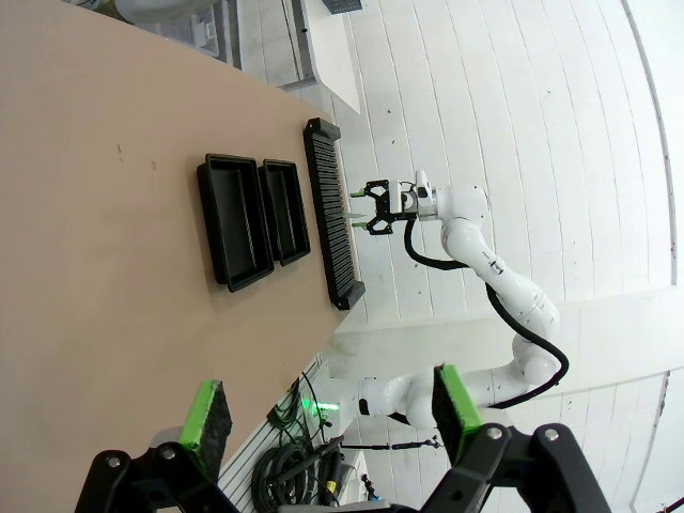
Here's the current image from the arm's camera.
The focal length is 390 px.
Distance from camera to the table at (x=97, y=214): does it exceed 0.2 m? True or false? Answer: True
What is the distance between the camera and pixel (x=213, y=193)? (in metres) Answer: 0.49 m
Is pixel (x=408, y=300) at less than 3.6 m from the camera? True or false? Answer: True
